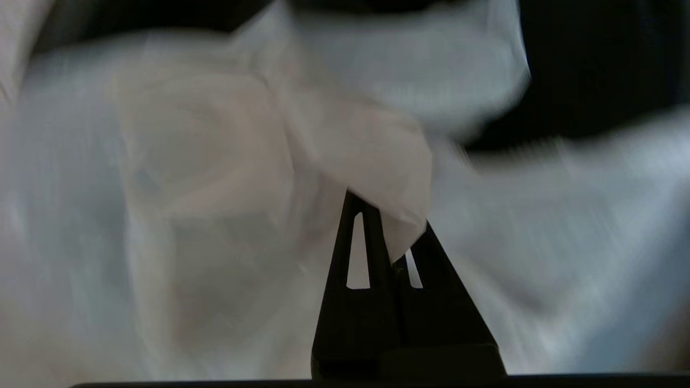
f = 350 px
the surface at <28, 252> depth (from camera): 0.402 meters.
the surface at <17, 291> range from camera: 0.420 meters.
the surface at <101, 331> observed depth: 0.470 meters.
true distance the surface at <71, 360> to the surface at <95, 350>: 0.035 meters.
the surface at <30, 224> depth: 0.387 meters.
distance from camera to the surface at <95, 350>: 0.480 meters.
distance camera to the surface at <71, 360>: 0.481 meters.
